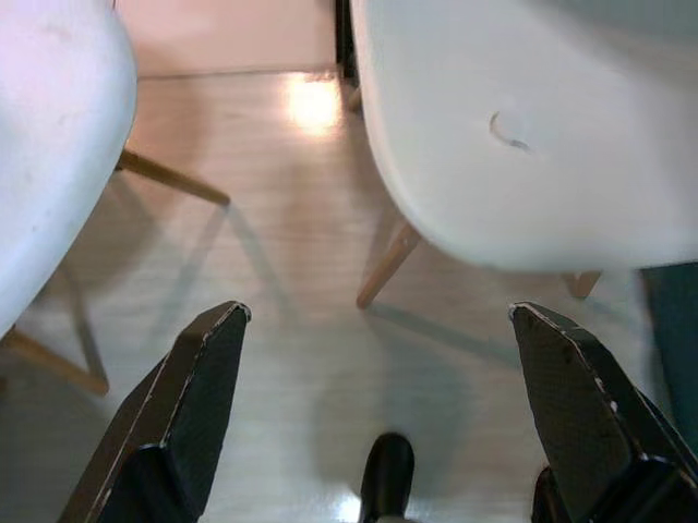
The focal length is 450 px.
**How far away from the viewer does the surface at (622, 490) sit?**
6.9cm

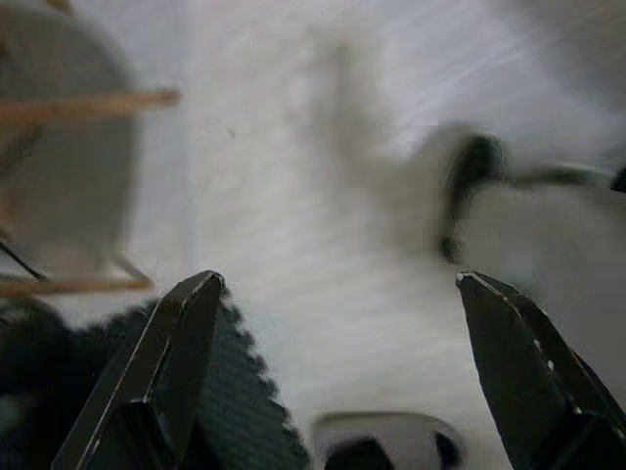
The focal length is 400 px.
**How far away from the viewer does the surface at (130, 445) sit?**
6.6cm

